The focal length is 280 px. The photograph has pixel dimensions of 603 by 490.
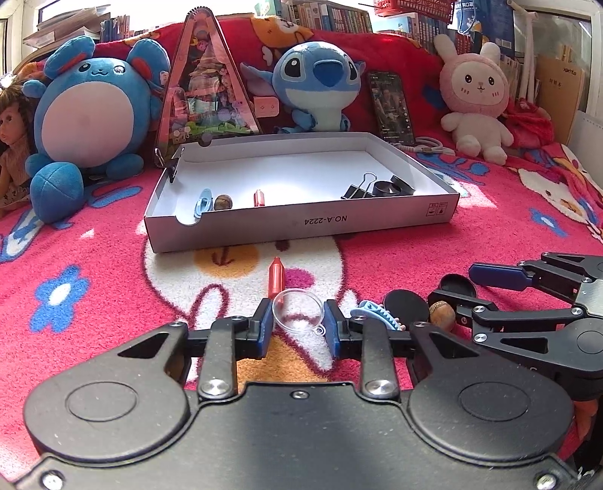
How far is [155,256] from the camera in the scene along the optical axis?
21.2 cm

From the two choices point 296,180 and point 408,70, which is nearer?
point 296,180

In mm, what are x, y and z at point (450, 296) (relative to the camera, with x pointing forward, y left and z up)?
(165, -101, -39)

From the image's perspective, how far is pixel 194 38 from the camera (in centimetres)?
30.5

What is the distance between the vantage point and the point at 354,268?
0.699 ft

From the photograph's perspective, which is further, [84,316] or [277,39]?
[277,39]

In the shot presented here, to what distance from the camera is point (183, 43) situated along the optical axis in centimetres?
29.9

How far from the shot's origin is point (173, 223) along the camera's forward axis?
0.653 ft

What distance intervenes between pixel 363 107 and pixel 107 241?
487mm

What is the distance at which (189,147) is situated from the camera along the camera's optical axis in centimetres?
37.5

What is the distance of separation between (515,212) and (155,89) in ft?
1.860

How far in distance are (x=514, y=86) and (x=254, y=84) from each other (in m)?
0.672

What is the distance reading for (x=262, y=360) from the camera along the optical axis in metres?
0.144

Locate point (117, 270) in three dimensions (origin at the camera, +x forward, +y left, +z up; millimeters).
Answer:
(194, 149, -27)

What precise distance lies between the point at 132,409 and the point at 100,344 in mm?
133

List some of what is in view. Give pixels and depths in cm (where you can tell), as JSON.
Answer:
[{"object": "clear lid", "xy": [298, 311]}, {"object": "red blanket", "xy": [433, 256], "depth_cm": 22.7}, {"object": "brown nut", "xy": [442, 313], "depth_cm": 15.9}, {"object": "binder clip", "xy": [358, 189]}, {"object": "red crayon", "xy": [276, 277], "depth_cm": 18.7}, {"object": "box", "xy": [302, 224], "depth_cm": 22.9}]

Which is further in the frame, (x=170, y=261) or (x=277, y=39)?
(x=277, y=39)

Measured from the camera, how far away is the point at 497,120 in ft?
1.524
